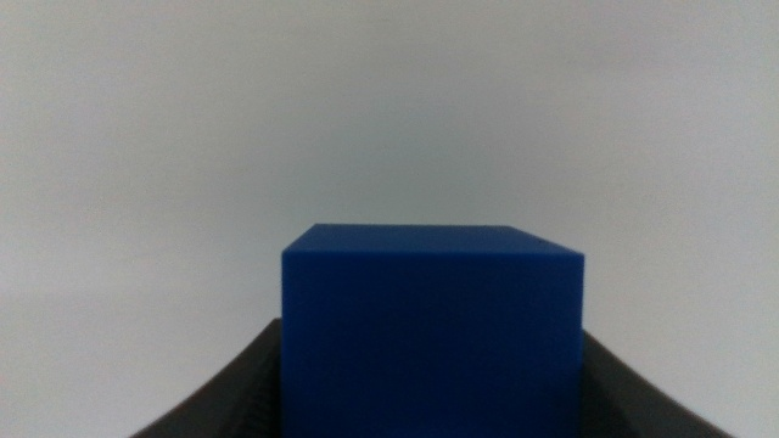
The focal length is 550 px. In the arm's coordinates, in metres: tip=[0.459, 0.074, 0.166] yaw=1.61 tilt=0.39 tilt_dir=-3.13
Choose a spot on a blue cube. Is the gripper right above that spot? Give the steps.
Blue cube: pixel (433, 329)
Going straight down, the gripper lands at: (420, 364)
Offset right in the picture ≈ 0.002 m
Offset up in the picture ≈ 0.008 m
Picture right, in the arm's axes = (cos(yaw), sin(yaw)) = (cos(1.61), sin(1.61)) = (-0.039, 0.999)
Picture up, in the arm's axes = (-sin(yaw), cos(yaw)) = (-0.999, -0.039)
Move = offset right × picture right + offset up × picture up = 0.002 × (-0.039, 0.999) + 0.008 × (-0.999, -0.039) = (-0.008, 0.002) m
Goal = tip + move = (0.459, 0.074) + (-0.008, 0.002) = (0.451, 0.076) m
Distance to move = √((-0.008)² + 0.002²) = 0.008 m
Lined up (within 0.02 m)? 0.008 < 0.02, so yes
